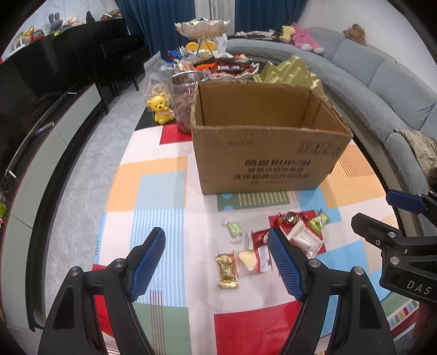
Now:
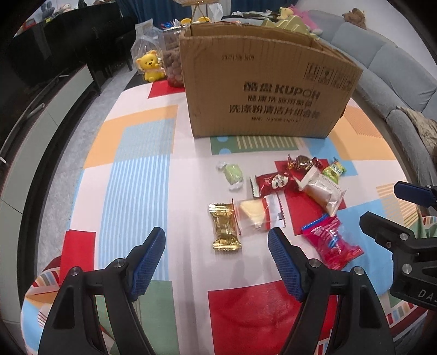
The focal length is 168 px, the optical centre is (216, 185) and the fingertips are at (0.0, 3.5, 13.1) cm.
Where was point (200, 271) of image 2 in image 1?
[208, 302]
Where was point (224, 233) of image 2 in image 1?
[226, 275]
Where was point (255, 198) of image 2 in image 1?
[250, 250]
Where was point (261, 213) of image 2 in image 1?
[254, 261]
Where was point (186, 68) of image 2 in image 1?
[197, 150]
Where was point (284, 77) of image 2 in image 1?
[279, 154]
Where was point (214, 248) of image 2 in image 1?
[219, 286]
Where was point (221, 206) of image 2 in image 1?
[224, 256]
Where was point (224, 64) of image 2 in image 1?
[229, 148]
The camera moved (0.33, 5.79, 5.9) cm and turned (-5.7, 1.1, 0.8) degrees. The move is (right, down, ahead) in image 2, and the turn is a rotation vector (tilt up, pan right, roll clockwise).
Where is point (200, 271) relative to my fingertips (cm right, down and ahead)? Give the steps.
Same point in image 1: (208, 302)
Lens distortion: too large to triangulate
Depth ≈ 15.9 cm
Right of the camera ≈ -1.7 cm
Down from the camera ≈ 9.0 cm
From the fingertips = (right, down, depth) - fingertips = (-1.7, 9.0, 15.9) - (0.0, 3.5, 13.1) = (-1.7, 5.5, 2.8) cm
Between the fingers? no
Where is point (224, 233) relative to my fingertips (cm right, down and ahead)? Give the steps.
Same point in image 1: (226, 275)
Lens distortion: too large to triangulate
Depth ≈ 16.6 cm
Right of the camera ≈ 0.8 cm
Down from the camera ≈ 4.9 cm
From the fingertips = (right, down, depth) - fingertips = (0.8, 4.9, 16.6) - (0.0, 3.5, 13.1) = (0.8, 1.4, 3.5) cm
Between the fingers? no
